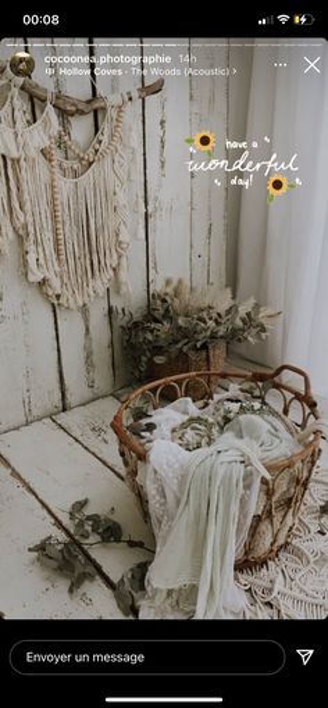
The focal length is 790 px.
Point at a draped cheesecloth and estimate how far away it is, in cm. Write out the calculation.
Pixel: (205, 512)
Endpoints: (177, 615), (235, 418)
Size in pixels = sqrt((235 - 177)**2 + (615 - 418)**2) = 205 px
Actual size ~ 41.4 cm
Depth = focal length * actual size / size in pixels = 790 * 41.4 / 205 = 159.5 cm
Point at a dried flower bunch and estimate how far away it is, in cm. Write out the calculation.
Pixel: (191, 324)
Endpoints: (124, 335), (278, 313)
Size in pixels = sqrt((278 - 124)**2 + (335 - 313)**2) = 156 px
Actual size ~ 47.3 cm
Depth = focal length * actual size / size in pixels = 790 * 47.3 / 156 = 239.5 cm
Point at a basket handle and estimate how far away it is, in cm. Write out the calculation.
Pixel: (293, 371)
Endpoints: (257, 372), (316, 403)
Size in pixels = sqrt((316 - 257)**2 + (403 - 372)**2) = 67 px
Actual size ~ 15.9 cm
Depth = focal length * actual size / size in pixels = 790 * 15.9 / 67 = 187.5 cm
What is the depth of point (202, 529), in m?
1.578
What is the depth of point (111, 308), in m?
2.407
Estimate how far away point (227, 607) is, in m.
1.562
